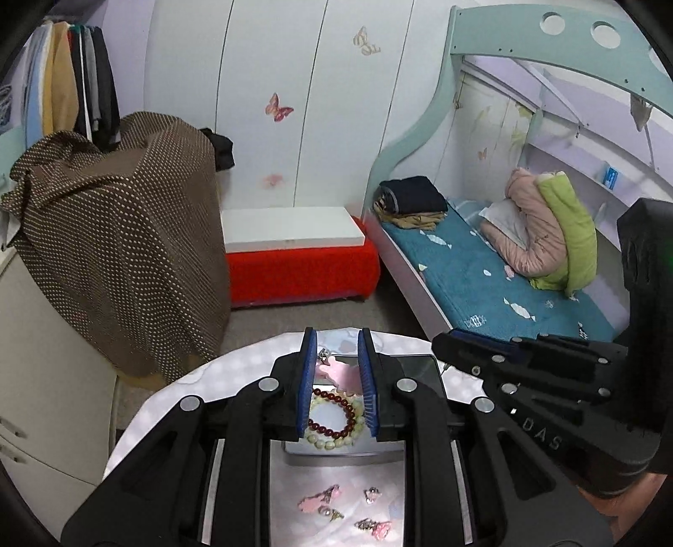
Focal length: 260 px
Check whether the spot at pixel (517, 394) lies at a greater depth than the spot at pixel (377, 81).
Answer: nope
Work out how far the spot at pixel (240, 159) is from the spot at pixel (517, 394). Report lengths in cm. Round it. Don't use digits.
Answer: one hundred twenty-one centimetres
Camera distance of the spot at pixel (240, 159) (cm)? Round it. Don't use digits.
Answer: one hundred three centimetres
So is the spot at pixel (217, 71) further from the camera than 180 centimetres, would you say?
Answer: nope
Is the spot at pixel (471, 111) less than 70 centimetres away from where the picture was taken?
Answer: nope
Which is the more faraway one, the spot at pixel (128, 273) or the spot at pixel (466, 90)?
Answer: the spot at pixel (466, 90)
